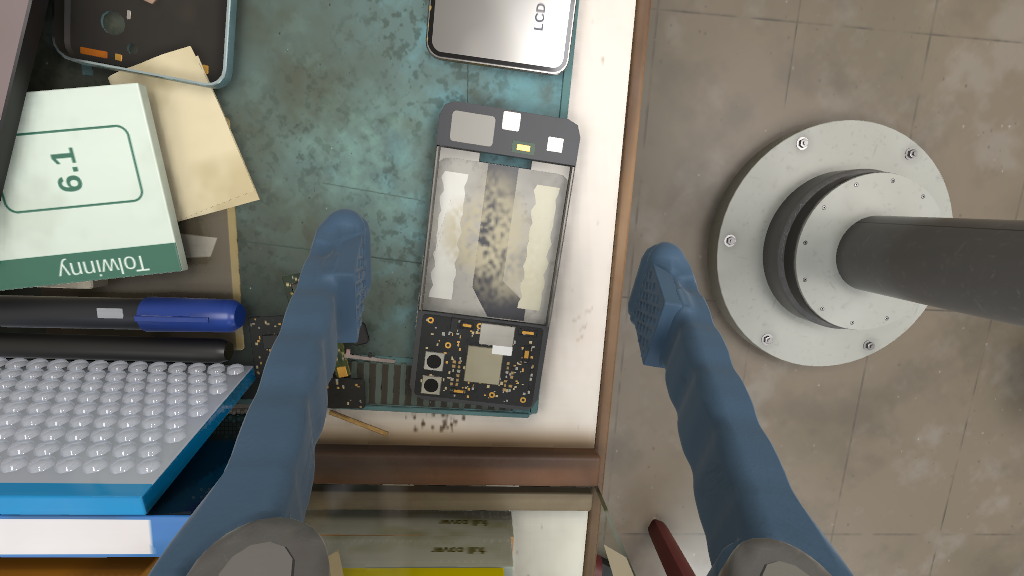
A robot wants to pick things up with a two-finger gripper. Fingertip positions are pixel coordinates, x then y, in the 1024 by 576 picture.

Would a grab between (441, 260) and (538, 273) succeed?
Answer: No

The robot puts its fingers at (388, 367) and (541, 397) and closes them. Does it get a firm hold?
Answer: No

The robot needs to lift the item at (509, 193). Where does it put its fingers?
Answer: [[407, 261], [569, 279]]

